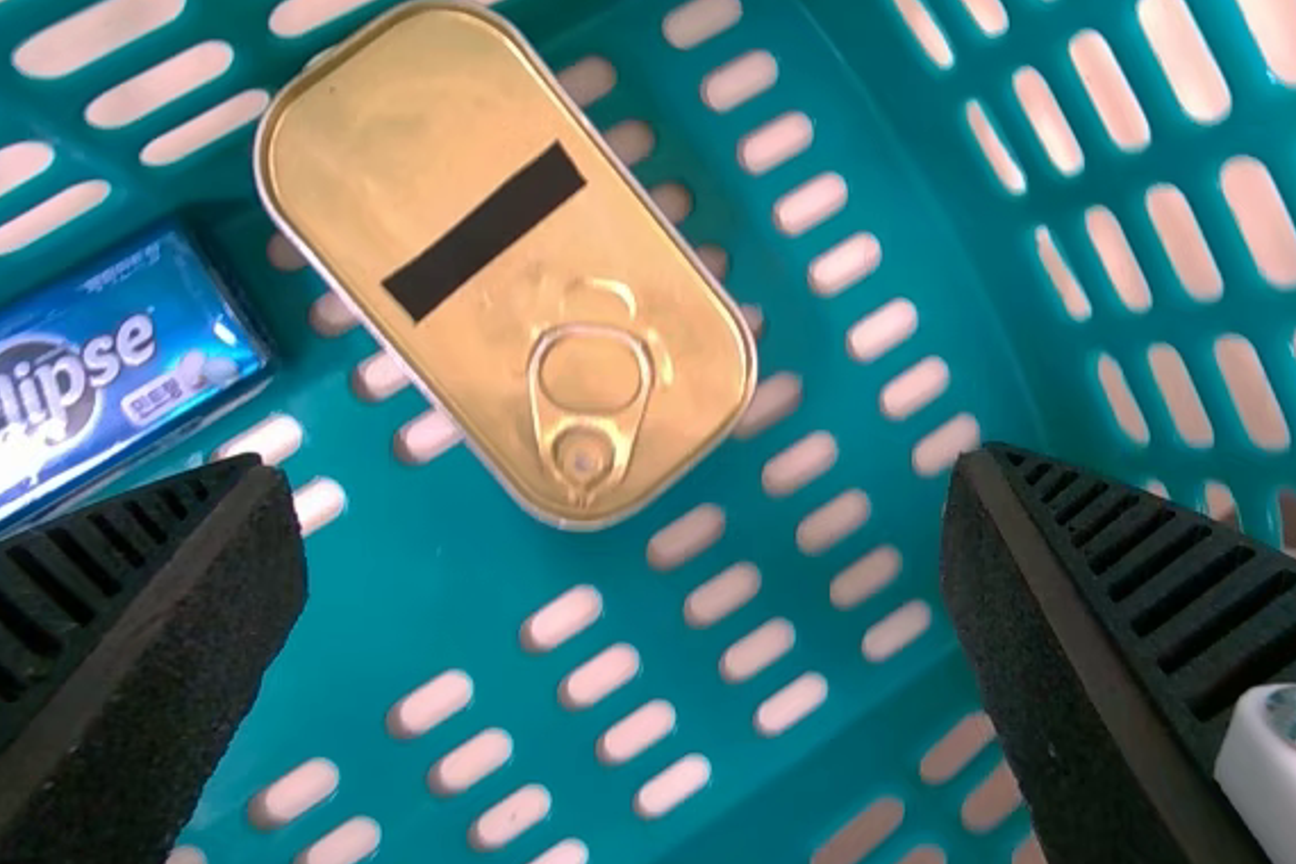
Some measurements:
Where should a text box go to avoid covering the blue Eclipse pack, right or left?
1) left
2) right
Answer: 2)
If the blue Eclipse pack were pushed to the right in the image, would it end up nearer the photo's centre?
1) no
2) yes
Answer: 2)
